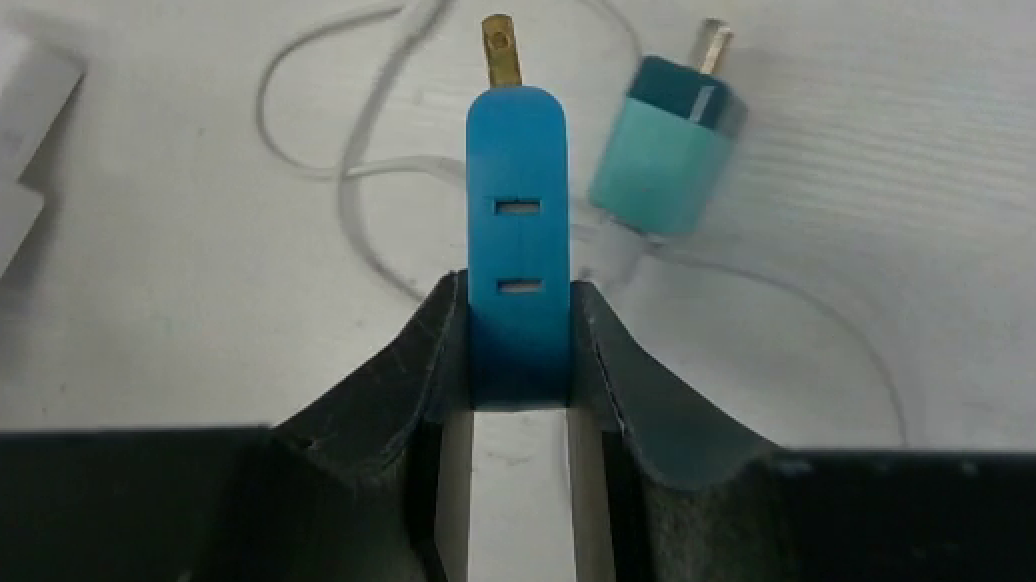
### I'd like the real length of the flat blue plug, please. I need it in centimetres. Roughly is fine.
5 cm

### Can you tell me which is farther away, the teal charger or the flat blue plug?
The teal charger

